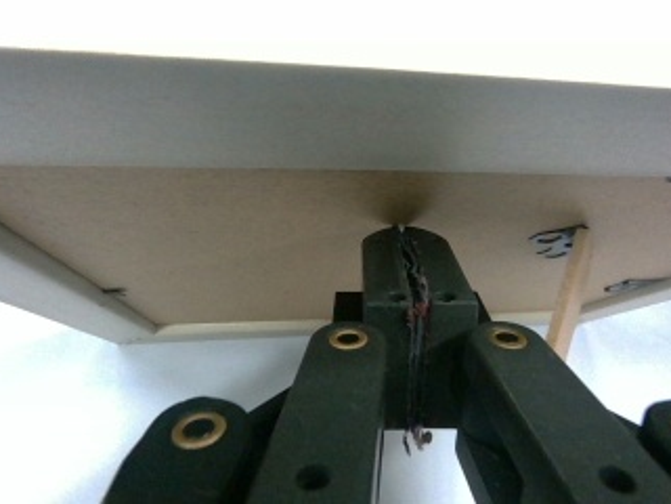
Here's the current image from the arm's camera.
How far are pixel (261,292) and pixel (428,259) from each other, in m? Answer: 0.109
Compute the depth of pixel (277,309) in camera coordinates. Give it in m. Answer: 0.212
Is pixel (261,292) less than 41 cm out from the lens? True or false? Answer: true
